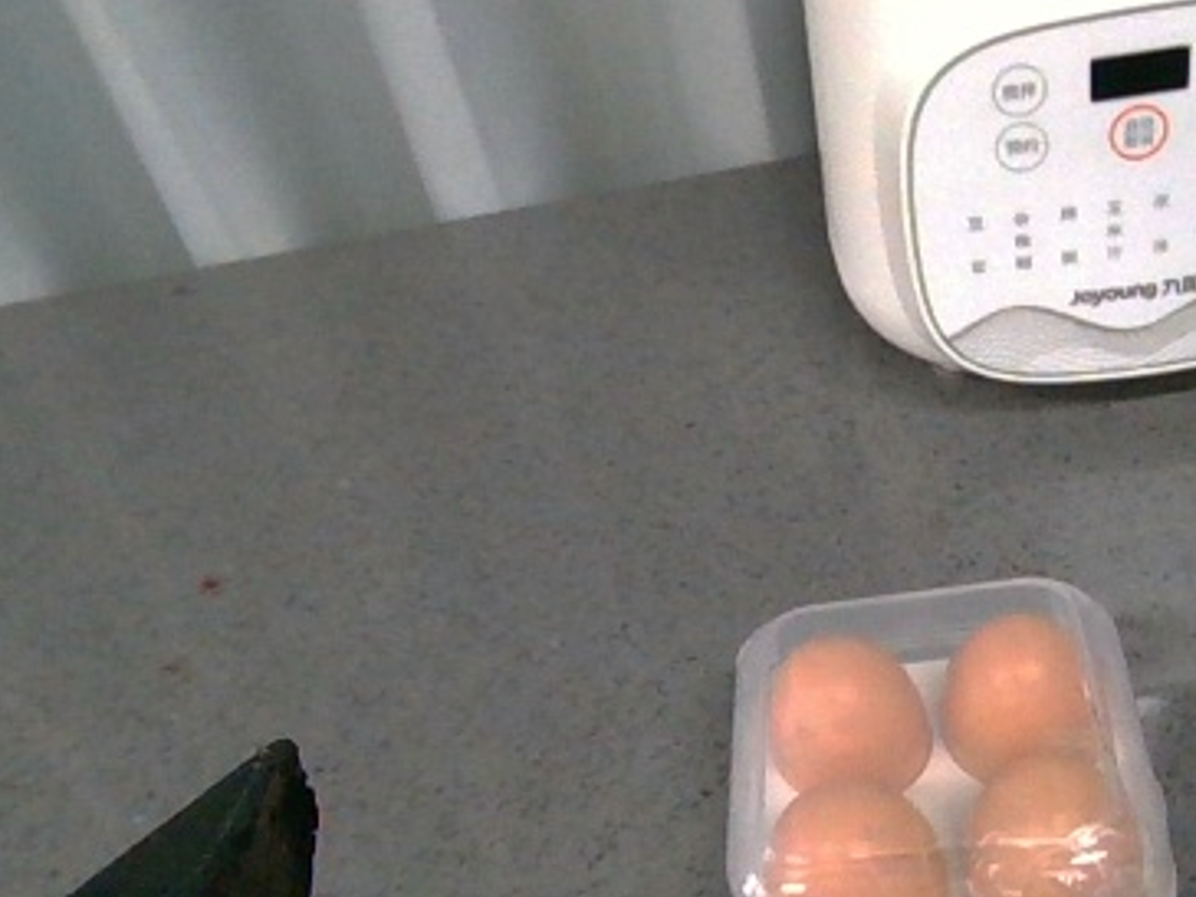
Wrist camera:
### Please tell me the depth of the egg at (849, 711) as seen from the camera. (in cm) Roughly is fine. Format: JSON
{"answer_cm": 32}

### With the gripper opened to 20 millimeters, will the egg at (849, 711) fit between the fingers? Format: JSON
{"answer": false}

